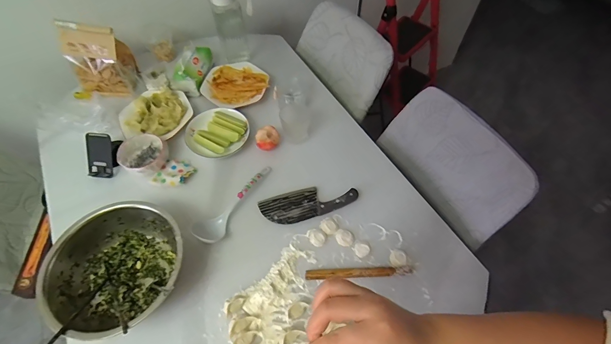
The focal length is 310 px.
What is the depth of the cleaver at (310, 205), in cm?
77.7
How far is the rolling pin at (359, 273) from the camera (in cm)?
68.2
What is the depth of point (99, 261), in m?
0.59
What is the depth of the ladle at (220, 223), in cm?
76.0
